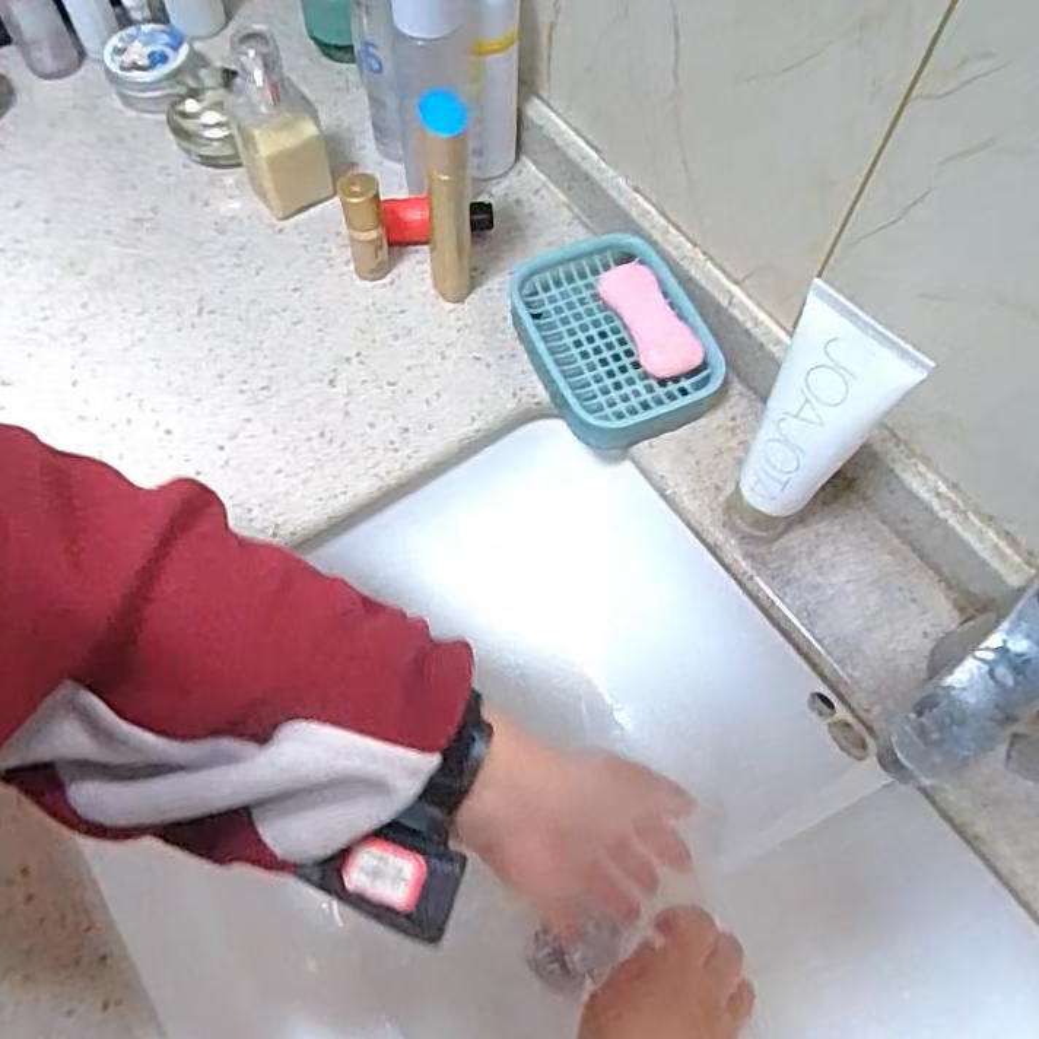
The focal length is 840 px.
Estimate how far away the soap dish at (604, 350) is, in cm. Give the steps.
Edge pixels: (570, 245), (664, 433)
Real size: about 13.6 cm
Apparent size = sqrt((664 - 570)^2 + (433 - 245)^2) = 210 px
Distance from the camera = focal length * real size / apparent size = 840 * 13.6 / 210 = 54.4 cm
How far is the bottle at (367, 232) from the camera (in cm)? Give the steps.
Edge pixels: (354, 170), (378, 280)
Real size: about 7.4 cm
Apparent size = sqrt((378 - 354)^2 + (280 - 170)^2) = 113 px
Distance from the camera = focal length * real size / apparent size = 840 * 7.4 / 113 = 55.0 cm
